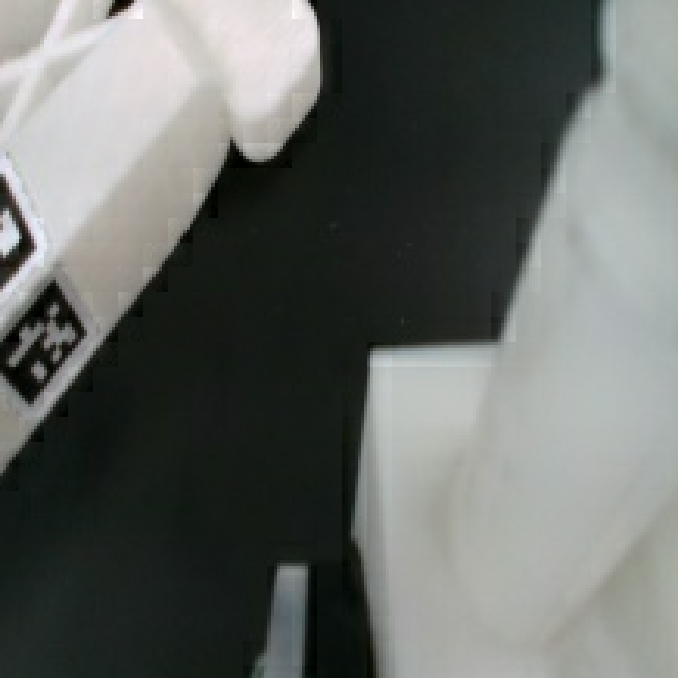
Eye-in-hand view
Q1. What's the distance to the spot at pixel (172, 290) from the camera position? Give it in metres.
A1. I'd say 0.165 metres.

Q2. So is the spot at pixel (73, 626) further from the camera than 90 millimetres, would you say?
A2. yes

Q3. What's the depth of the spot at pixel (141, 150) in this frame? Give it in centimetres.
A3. Somewhere near 14.4 centimetres.

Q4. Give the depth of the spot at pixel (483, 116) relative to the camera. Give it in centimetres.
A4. Close to 18.1 centimetres.

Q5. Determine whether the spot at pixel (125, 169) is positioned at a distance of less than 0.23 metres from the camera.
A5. yes

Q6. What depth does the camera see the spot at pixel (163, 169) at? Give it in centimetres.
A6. 15.1 centimetres or so.

